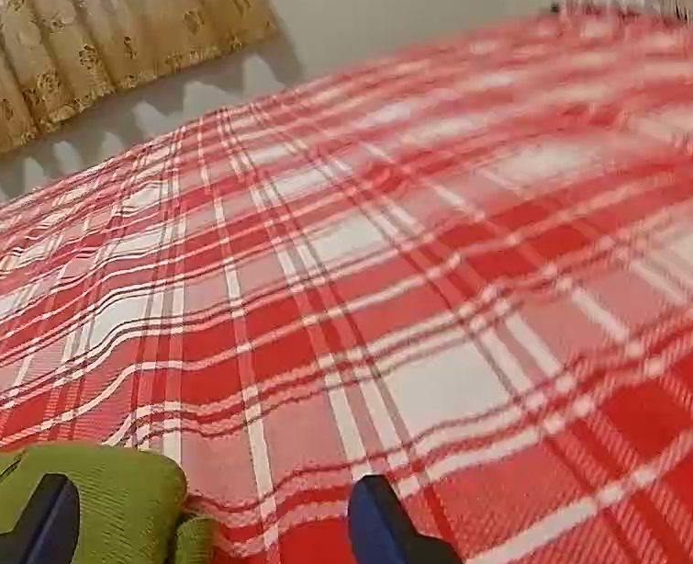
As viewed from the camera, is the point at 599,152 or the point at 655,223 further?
the point at 599,152

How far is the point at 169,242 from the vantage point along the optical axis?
456mm

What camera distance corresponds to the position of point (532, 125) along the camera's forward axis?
1.613 ft

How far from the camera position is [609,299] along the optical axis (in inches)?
9.51

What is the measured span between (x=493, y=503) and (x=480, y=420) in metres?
0.04

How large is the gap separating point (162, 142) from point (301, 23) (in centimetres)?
114.7

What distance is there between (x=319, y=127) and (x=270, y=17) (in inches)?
54.23

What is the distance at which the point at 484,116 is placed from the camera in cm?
55.3

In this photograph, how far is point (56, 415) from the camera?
26.5 cm

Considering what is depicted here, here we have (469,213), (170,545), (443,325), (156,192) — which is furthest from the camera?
(156,192)

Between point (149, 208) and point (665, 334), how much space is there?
0.52 metres

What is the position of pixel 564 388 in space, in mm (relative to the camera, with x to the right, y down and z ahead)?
(85, 38, 203)

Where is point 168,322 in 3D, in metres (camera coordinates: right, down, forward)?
(-0.105, 0.024, 0.322)

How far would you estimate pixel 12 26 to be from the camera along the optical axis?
1.57 m

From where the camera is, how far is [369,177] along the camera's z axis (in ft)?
1.54

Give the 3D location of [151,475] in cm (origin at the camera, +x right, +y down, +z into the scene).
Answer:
(-5.8, 5.9, 15.8)

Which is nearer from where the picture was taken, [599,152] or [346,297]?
[346,297]

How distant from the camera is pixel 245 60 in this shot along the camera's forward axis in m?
1.92

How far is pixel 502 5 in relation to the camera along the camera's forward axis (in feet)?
6.77

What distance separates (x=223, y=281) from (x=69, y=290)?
16.1 cm

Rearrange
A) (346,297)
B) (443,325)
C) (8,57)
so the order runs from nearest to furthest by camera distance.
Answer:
(443,325)
(346,297)
(8,57)

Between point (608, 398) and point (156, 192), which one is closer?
point (608, 398)

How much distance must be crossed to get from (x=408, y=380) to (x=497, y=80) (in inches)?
23.35
